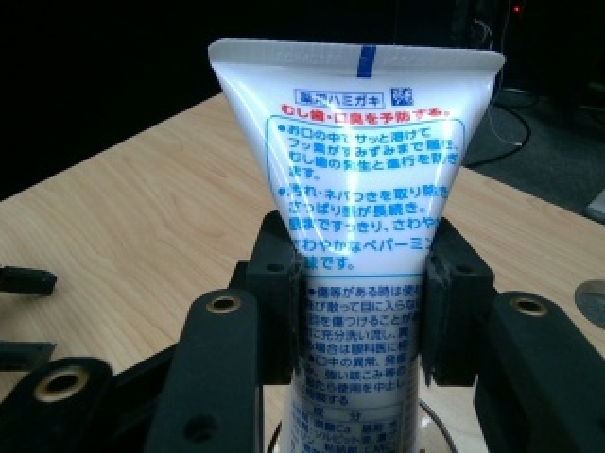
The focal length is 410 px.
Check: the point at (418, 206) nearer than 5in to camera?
Yep
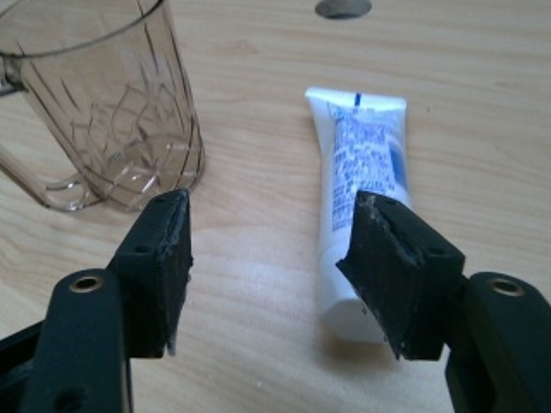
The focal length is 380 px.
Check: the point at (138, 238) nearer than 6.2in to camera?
Yep
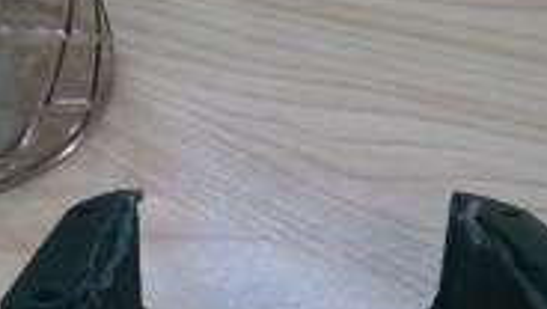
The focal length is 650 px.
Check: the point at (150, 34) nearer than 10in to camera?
Yep
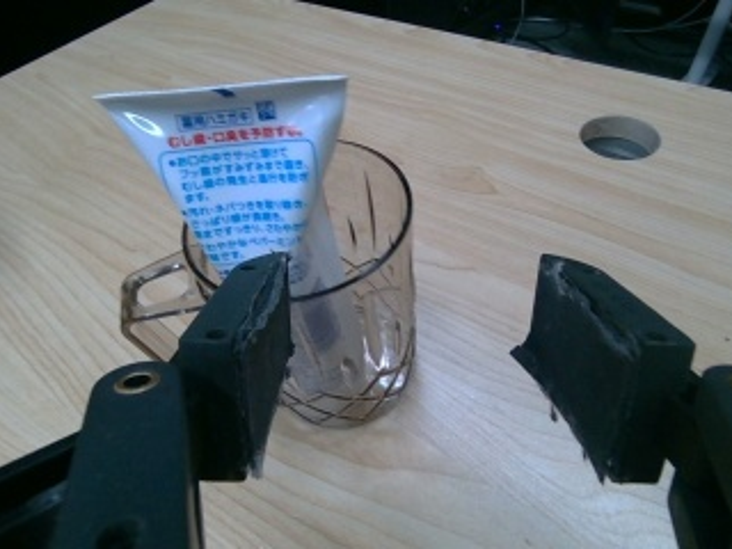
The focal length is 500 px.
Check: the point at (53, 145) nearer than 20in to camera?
Yep
